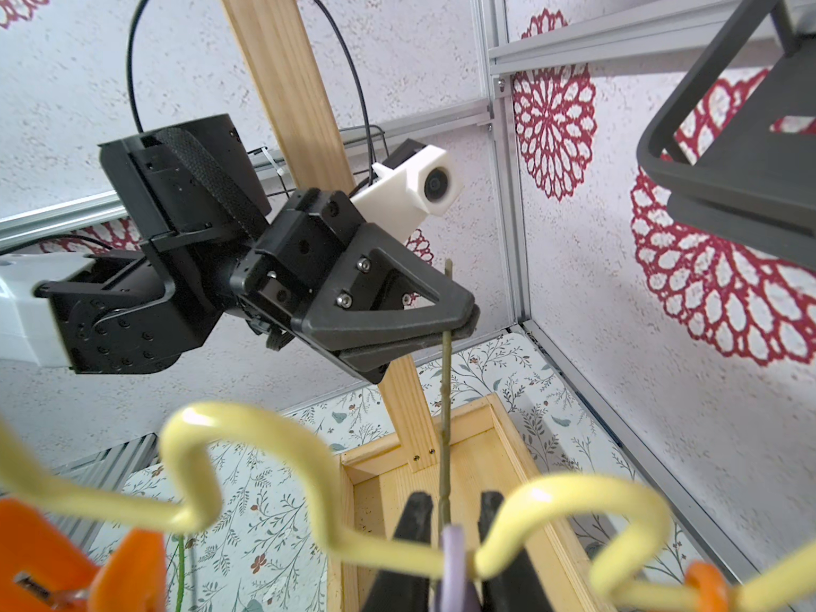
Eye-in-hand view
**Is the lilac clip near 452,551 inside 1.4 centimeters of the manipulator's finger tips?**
No.

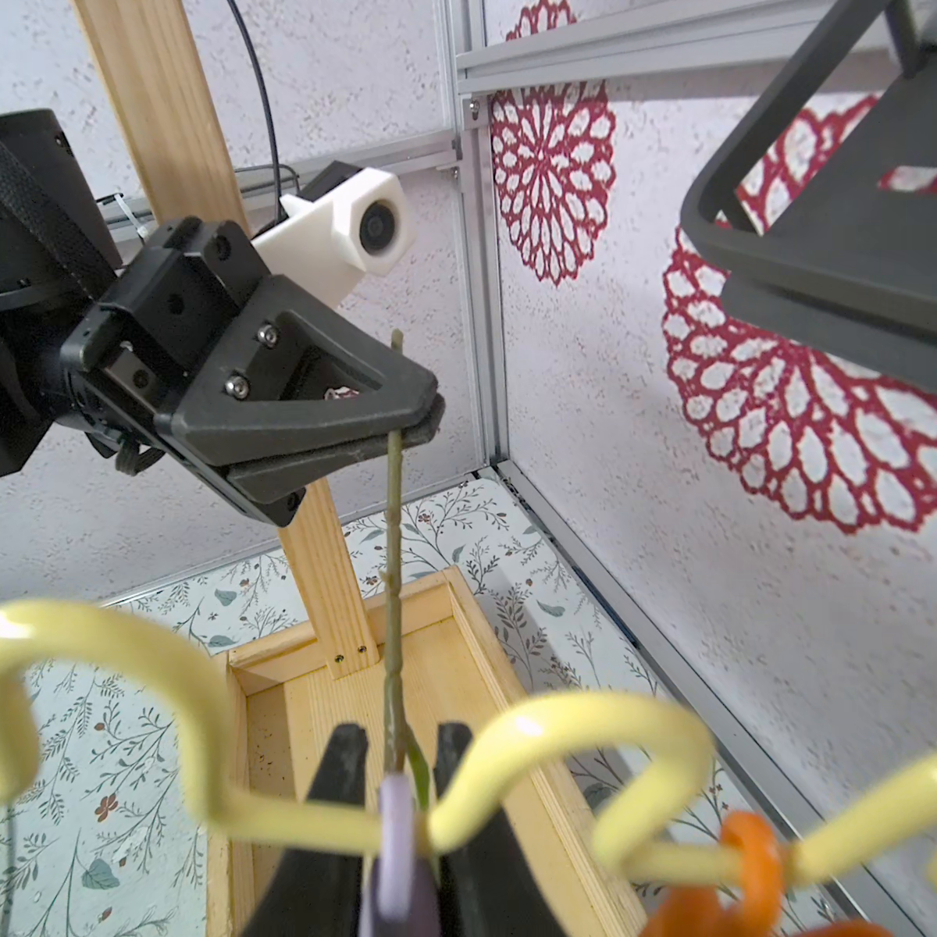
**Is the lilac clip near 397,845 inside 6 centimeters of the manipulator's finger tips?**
Yes.

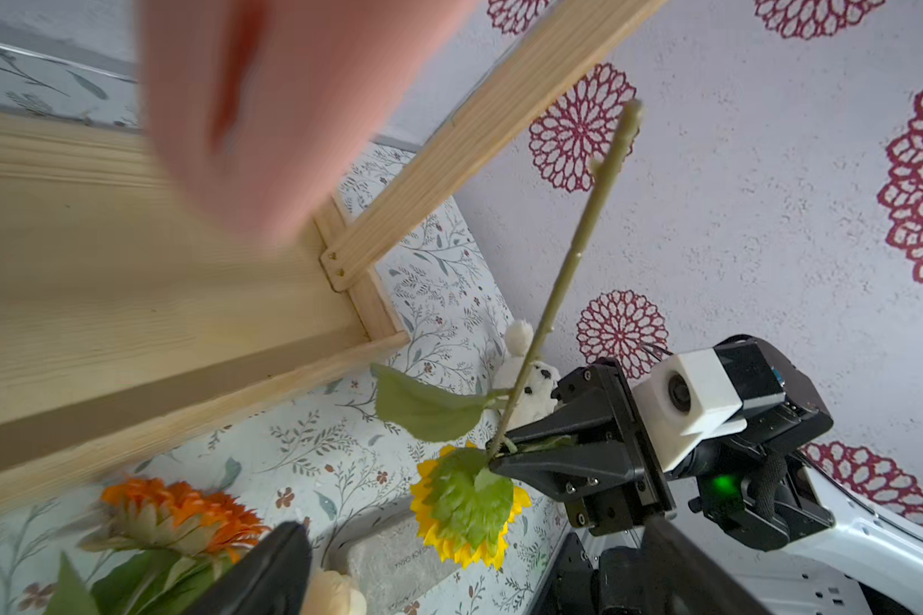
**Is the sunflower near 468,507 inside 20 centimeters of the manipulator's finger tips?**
Yes.

